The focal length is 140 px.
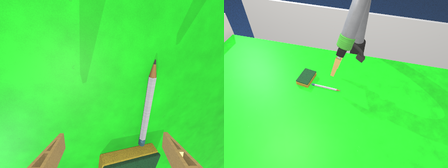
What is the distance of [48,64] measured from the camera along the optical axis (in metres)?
0.13

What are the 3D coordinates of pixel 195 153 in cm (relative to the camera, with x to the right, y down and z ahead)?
(20.4, 17.1, 33.2)

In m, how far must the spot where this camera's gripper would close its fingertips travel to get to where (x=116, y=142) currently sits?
0.10

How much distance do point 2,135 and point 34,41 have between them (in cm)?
11.1

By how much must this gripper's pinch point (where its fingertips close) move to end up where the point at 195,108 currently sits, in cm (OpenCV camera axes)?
(14.8, -0.8, 11.7)

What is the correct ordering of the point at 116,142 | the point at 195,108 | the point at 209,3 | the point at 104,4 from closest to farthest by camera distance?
the point at 104,4
the point at 209,3
the point at 116,142
the point at 195,108

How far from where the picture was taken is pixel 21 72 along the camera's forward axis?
0.12 meters

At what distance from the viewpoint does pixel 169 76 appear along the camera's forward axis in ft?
0.61

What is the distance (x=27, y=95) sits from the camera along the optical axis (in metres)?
0.14

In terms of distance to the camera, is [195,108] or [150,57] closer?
[150,57]

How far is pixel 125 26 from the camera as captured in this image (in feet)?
0.44

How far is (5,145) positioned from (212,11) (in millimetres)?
286

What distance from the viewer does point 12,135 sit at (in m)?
0.15

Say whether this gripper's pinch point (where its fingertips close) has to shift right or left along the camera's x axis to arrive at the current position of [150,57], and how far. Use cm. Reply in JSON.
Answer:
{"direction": "right", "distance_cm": 4.5}

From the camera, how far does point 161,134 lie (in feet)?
0.81

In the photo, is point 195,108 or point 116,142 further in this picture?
point 195,108

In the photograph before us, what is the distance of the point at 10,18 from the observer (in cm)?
10.4

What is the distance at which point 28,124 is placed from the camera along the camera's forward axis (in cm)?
15.1

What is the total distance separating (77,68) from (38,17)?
53 millimetres

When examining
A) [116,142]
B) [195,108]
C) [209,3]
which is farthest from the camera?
[195,108]

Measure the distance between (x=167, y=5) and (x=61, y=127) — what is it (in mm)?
182

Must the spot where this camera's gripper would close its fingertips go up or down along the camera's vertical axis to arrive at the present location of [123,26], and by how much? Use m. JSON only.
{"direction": "up", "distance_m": 0.109}

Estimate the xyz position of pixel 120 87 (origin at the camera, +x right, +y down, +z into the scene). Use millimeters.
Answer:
(10, 5, 168)

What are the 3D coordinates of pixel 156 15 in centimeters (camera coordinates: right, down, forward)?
(4.5, -7.0, 14.0)

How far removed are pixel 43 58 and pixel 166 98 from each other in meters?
0.17

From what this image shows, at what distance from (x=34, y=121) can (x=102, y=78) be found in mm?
91
